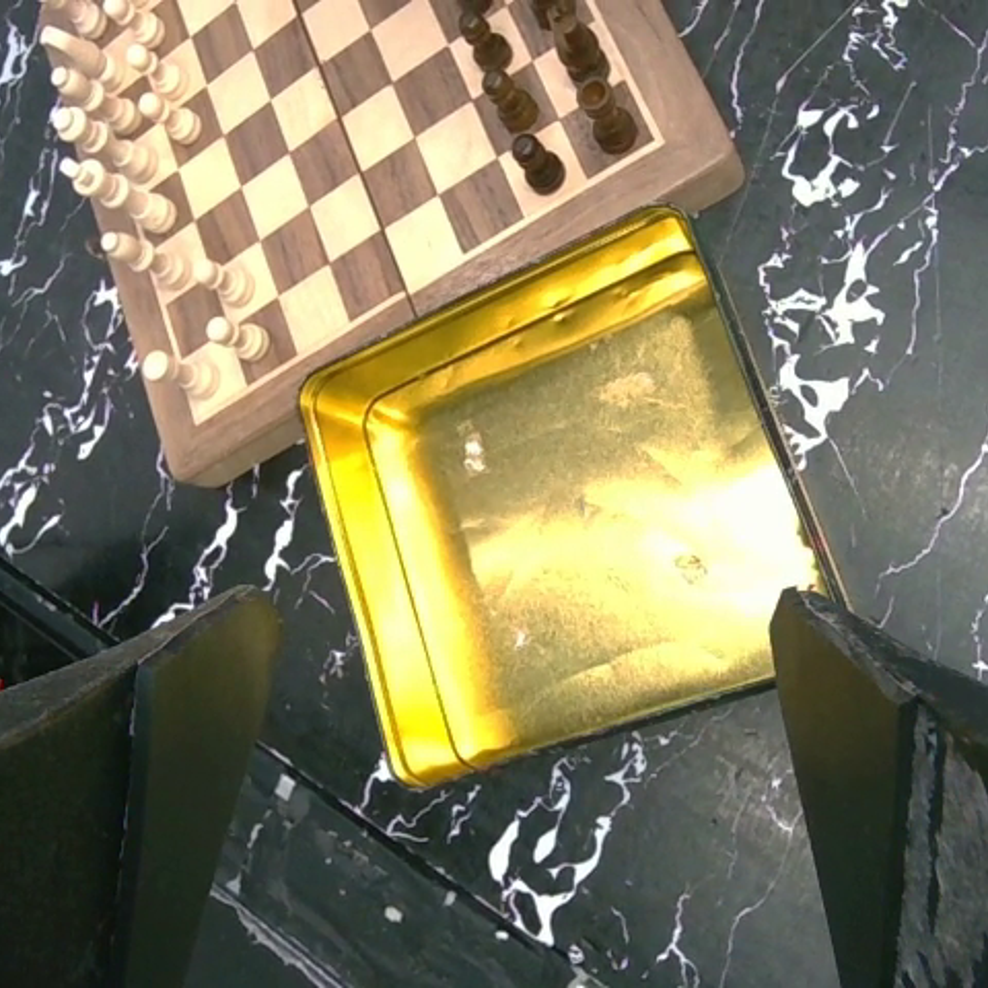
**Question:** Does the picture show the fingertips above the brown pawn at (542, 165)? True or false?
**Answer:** False

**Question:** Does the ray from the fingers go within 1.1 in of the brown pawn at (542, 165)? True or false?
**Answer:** False

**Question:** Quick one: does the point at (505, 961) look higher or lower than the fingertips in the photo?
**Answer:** Lower

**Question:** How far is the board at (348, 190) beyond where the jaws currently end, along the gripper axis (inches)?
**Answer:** 10.9

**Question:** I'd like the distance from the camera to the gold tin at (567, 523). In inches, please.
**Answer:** 14.3

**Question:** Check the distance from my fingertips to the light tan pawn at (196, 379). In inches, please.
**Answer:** 12.0

